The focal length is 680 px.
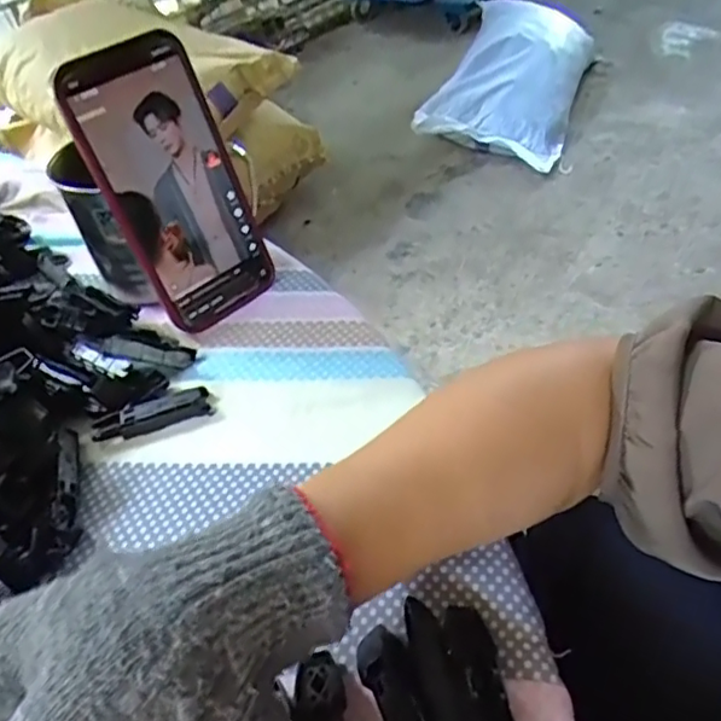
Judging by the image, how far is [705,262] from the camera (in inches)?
64.41

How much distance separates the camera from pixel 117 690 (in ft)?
0.57

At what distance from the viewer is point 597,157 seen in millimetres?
2132

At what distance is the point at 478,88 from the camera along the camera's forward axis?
6.986 ft

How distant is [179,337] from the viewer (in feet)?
1.40

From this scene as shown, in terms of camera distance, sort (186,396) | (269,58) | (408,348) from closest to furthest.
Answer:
(186,396)
(408,348)
(269,58)

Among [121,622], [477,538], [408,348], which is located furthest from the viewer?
[408,348]

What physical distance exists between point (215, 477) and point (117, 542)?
55mm

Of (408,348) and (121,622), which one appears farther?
(408,348)

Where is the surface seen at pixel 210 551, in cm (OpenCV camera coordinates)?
(-4.6, 5.8, 20.6)

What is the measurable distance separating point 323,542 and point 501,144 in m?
2.04

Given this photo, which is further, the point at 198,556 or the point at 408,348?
the point at 408,348

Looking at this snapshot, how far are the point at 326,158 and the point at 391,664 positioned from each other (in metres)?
1.92

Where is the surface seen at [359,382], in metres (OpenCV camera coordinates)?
(-0.001, 0.012, 0.382)

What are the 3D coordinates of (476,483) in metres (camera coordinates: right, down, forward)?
(0.046, 0.049, 0.267)

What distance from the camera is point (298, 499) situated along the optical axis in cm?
22.4

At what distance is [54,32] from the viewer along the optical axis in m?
1.75

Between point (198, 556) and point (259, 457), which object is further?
point (259, 457)

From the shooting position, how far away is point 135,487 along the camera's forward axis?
35.1 centimetres

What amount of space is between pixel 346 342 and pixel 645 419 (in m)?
0.19

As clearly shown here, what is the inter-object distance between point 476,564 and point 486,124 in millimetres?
2030

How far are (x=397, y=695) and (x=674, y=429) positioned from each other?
0.487ft

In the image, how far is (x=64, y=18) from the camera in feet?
5.79
